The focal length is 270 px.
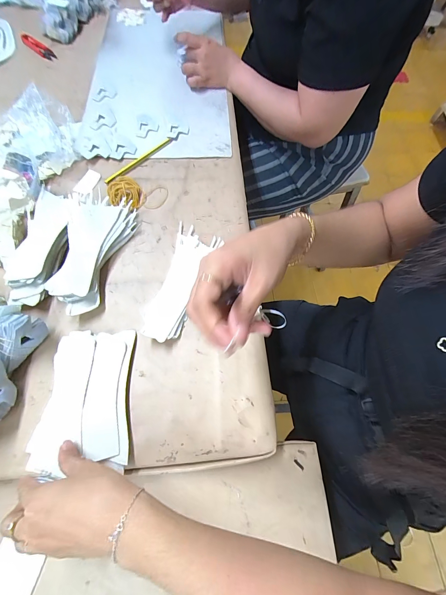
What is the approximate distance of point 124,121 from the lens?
555 mm

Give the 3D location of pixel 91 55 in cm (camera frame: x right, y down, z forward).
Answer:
(-30.5, -56.0, 62.8)

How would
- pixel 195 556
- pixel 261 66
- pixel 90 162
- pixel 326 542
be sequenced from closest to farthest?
pixel 195 556
pixel 326 542
pixel 90 162
pixel 261 66

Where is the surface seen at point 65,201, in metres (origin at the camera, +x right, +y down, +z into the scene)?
(-0.251, -0.153, 0.433)

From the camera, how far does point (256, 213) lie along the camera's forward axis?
2.557 ft

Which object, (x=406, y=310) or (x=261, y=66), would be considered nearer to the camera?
(x=406, y=310)

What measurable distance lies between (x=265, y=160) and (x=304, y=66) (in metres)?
0.216

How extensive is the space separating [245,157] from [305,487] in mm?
709

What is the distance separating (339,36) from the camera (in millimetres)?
448

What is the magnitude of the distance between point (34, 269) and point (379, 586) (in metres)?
0.501

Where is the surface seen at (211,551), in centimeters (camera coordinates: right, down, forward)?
(-0.9, 20.1, 21.5)

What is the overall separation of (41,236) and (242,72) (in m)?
0.513

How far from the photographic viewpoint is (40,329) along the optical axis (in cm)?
35.3

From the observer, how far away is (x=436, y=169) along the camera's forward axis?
0.259m

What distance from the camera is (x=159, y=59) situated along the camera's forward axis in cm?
63.2

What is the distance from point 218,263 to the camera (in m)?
0.211

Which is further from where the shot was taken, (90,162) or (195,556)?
(90,162)

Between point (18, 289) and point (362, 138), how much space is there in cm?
77.0

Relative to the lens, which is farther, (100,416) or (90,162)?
(90,162)

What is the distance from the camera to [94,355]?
359mm

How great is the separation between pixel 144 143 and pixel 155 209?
170 millimetres

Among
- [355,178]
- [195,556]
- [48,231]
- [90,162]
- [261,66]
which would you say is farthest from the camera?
[355,178]

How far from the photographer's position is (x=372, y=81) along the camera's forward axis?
0.508 metres
